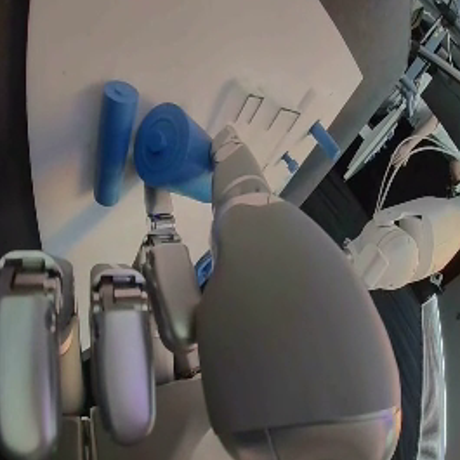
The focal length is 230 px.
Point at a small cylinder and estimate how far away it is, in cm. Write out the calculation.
Pixel: (115, 144)
Edges: (106, 206), (122, 82)
Size in pixels = √((122 − 106)² + (206 − 82)²) = 125 px
Actual size ≈ 4.9 cm
Distance = focal length × actual size ÷ size in pixels = 230 × 4.9 ÷ 125 = 9.0 cm
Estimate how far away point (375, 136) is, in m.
1.247
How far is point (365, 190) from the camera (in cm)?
190.3
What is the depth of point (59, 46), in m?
0.061
